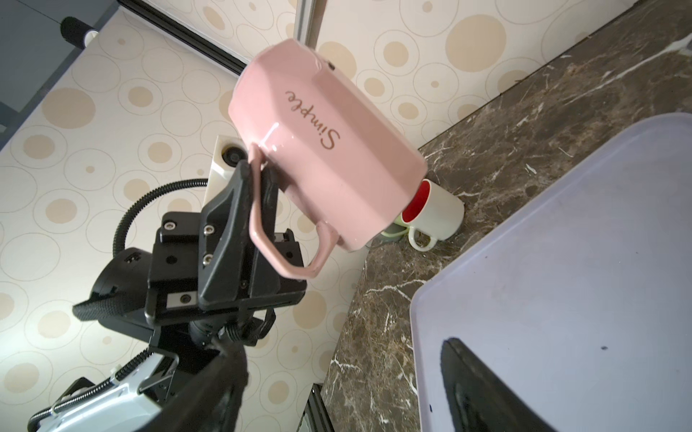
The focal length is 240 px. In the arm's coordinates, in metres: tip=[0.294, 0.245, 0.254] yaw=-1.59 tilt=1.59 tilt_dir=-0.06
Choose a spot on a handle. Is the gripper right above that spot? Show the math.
Handle: pixel (258, 231)
Spot straight below the gripper: below the image
Error right in the image ≈ -0.001 m
Error up in the image ≈ 0.047 m
Image right, in the arm's axes = (cos(yaw), sin(yaw)) = (cos(-1.59), sin(-1.59)) = (-0.019, -1.000)
Image up, in the arm's axes = (-sin(yaw), cos(yaw)) = (1.000, -0.019)
Move = error right * image right + error up * image up = -0.001 * (-0.019, -1.000) + 0.047 * (1.000, -0.019) = (0.047, 0.000) m
Target = tip + move = (0.294, 0.245) + (0.047, 0.000) = (0.341, 0.245) m
Length of the move = sqrt(0.047^2 + 0.000^2) = 0.047 m
Lined up (within 0.02 m)? 0.047 >= 0.02, so no
